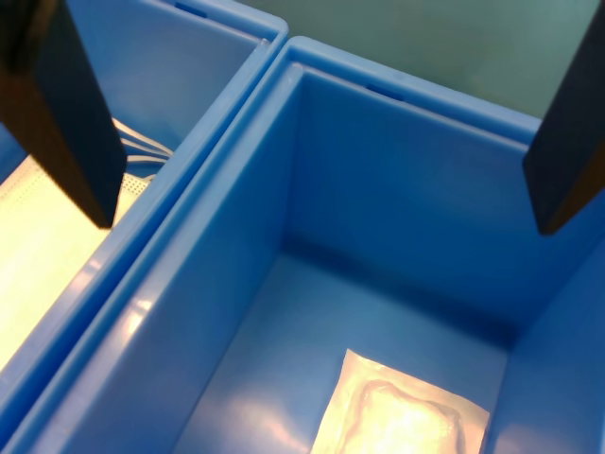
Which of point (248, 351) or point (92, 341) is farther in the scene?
point (248, 351)

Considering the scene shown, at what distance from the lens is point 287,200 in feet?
0.93

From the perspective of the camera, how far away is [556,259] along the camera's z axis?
240 mm

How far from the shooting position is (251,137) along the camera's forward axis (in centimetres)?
20.4

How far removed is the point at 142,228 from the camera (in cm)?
17.2

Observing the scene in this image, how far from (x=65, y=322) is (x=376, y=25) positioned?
23.5 cm

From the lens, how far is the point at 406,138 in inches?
8.83

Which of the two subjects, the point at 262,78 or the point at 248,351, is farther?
the point at 248,351

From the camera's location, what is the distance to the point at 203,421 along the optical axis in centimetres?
26.3

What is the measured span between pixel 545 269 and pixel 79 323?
184 millimetres

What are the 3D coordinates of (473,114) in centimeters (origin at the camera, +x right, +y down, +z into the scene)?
(5.8, -3.9, 20.4)

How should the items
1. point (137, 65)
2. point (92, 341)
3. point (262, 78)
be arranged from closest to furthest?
point (92, 341) < point (262, 78) < point (137, 65)

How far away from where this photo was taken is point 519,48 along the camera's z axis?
296mm

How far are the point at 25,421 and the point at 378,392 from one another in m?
0.16

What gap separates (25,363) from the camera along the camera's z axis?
0.15 m

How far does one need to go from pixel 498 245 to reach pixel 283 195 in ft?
0.32

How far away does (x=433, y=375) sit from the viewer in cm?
28.1

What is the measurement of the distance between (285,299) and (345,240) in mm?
44

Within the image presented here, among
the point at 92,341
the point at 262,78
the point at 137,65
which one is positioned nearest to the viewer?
the point at 92,341

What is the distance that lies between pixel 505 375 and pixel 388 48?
18.1 centimetres

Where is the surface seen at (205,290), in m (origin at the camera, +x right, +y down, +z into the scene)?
(-0.036, 0.023, 0.209)

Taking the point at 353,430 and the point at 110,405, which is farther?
the point at 353,430

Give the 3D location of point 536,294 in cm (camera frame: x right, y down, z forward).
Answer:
(10.3, 3.1, 26.1)
